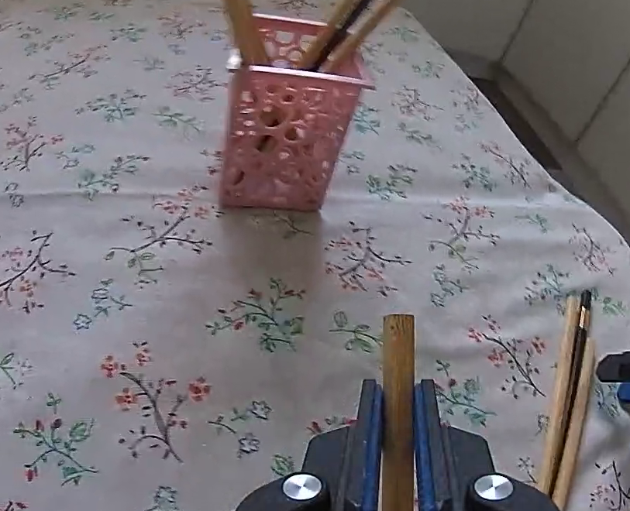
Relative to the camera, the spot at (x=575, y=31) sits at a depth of 907 mm.
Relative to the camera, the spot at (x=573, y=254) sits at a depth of 337 mm.
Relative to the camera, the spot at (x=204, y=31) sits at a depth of 438 mm.
